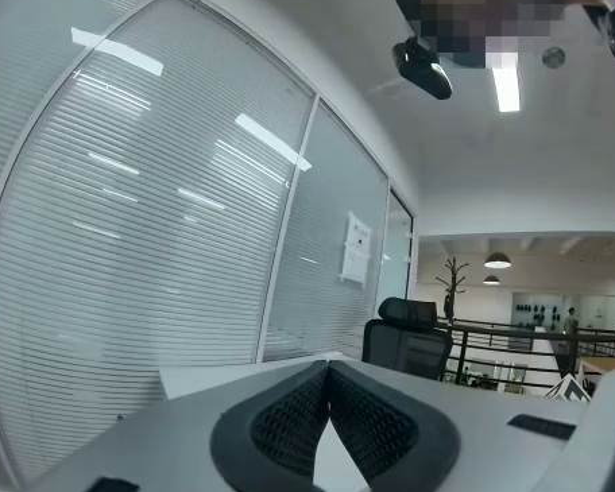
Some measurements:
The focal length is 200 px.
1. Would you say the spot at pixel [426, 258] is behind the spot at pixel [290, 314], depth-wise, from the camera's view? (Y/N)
Y
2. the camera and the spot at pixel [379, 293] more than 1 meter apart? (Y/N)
Y
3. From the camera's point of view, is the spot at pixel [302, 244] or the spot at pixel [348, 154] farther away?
spot at pixel [348, 154]
